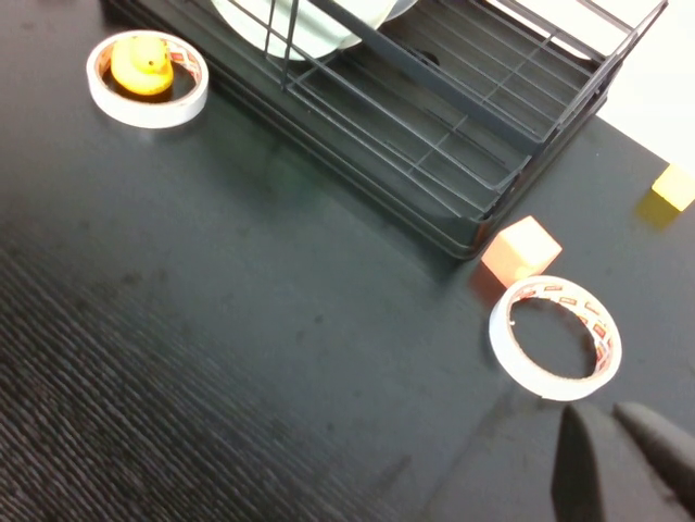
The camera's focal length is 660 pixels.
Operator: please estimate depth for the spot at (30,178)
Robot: roughly 47.7 cm
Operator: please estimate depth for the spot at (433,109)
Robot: roughly 60.5 cm
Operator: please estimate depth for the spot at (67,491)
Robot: roughly 37.5 cm
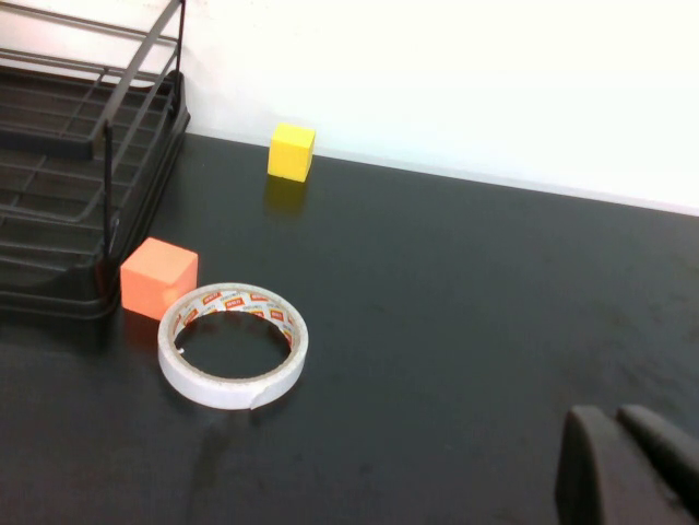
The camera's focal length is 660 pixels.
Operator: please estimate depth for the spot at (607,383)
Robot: roughly 48.8 cm
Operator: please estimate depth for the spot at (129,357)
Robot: roughly 42.1 cm
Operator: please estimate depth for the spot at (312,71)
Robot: roughly 63.5 cm
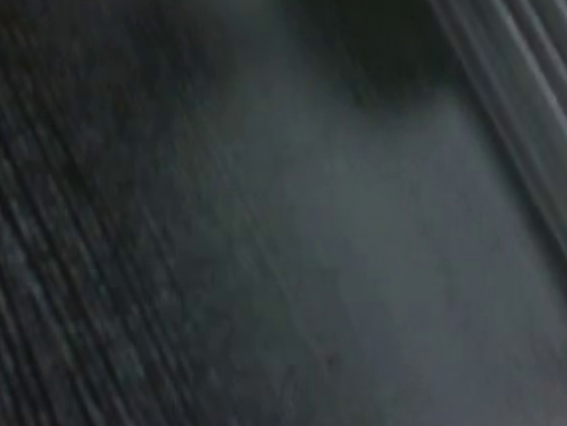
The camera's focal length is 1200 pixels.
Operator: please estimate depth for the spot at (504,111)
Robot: roughly 54.7 cm
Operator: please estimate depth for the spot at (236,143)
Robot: roughly 52.3 cm
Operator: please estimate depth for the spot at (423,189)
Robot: roughly 53.4 cm
